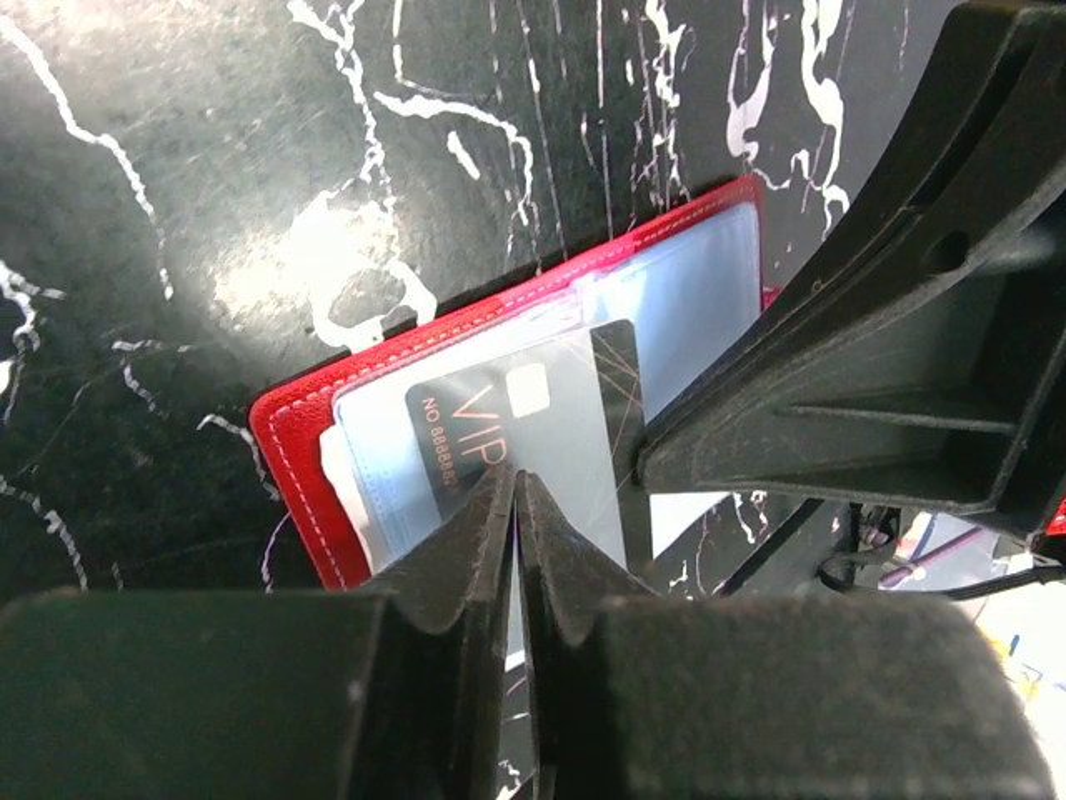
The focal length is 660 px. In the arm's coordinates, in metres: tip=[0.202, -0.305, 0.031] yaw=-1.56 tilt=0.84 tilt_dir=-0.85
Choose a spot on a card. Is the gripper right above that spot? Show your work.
Card: pixel (500, 410)
Where the gripper would land: (512, 484)
Error right in the image: about 0.002 m
Error up in the image: about 0.015 m
Image right, in the arm's axes = (cos(yaw), sin(yaw)) = (cos(-1.56), sin(-1.56)) = (0.011, -1.000)
Image up, in the arm's axes = (-sin(yaw), cos(yaw)) = (1.000, 0.011)
Move = error right * image right + error up * image up = 0.002 * (0.011, -1.000) + 0.015 * (1.000, 0.011) = (0.015, -0.002) m
Target = tip + move = (0.202, -0.305) + (0.015, -0.002) = (0.217, -0.307) m
Length of the move = sqrt(0.015^2 + (-0.002)^2) = 0.015 m
Lined up (within 0.02 m)? 0.015 < 0.02, so yes
